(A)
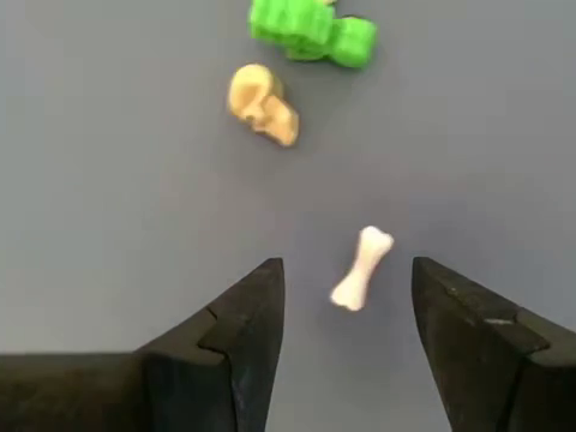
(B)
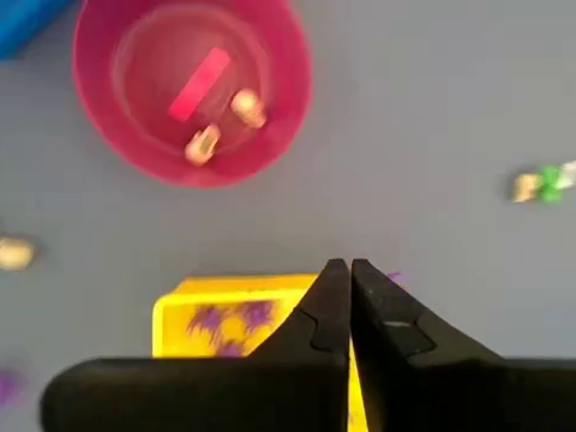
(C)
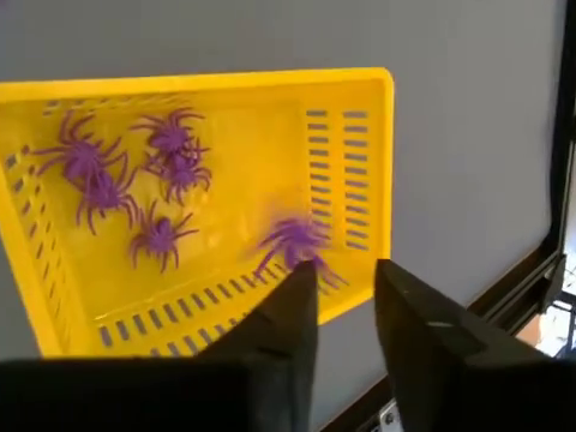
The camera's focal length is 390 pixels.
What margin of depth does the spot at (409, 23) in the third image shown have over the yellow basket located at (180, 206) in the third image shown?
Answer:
0.060 metres farther.
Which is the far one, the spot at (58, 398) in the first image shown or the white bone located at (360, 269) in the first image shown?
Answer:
It would be the white bone located at (360, 269) in the first image shown.
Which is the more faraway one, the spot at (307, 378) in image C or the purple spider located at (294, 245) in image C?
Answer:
The purple spider located at (294, 245) in image C is the farther one.
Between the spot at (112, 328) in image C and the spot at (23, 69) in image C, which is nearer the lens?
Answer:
Going with the spot at (23, 69) in image C.
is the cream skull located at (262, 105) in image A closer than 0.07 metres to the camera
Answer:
no
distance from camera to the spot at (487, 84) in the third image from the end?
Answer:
Somewhere near 0.109 metres.
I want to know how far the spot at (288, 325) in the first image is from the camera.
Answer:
Somewhere near 0.121 metres.
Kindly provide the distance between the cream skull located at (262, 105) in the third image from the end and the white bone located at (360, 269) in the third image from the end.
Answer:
That's roughly 0.055 metres.
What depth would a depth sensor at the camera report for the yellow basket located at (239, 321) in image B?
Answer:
Its depth is about 0.280 metres.
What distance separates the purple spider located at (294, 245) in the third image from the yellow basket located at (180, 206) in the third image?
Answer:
Just about 0.072 metres.
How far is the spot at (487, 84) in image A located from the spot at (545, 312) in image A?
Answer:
~0.068 metres
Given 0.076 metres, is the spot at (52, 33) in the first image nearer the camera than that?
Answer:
no
